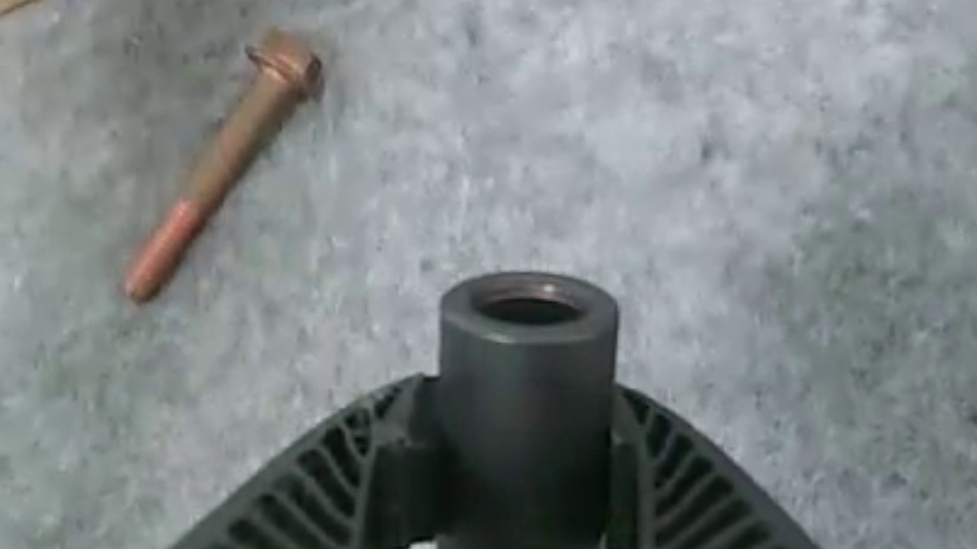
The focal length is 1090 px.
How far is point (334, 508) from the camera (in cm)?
10.7
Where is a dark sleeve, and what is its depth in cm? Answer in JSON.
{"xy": [526, 465], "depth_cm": 12.0}
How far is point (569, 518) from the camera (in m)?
0.123
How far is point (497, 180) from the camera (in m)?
0.262
